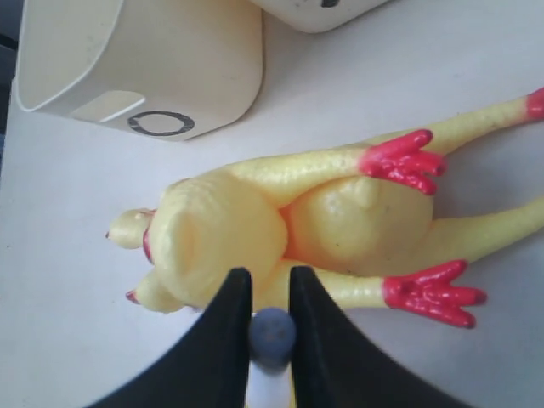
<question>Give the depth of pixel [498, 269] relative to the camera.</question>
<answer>23.2 cm.</answer>
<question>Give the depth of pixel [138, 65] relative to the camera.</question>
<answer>28.6 cm.</answer>
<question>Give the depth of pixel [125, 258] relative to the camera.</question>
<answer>47.9 cm.</answer>
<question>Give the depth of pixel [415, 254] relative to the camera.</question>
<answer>22.8 cm.</answer>
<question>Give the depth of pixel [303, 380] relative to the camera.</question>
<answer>9.1 cm.</answer>
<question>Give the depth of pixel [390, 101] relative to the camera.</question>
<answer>29.0 cm.</answer>
